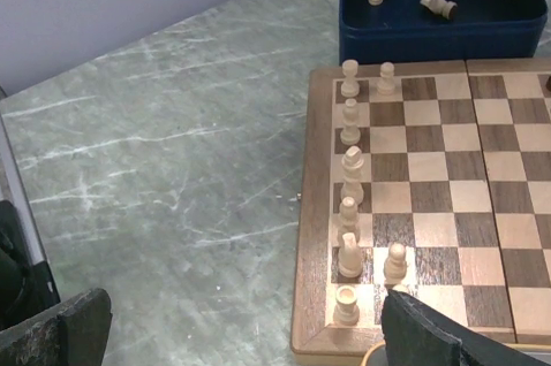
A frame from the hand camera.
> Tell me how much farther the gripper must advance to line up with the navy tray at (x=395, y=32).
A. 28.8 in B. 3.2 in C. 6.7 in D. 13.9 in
D
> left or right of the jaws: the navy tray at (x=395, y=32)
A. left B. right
B
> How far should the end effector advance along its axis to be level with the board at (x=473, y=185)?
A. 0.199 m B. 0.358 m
A
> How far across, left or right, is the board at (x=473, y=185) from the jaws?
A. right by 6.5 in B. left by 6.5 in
A
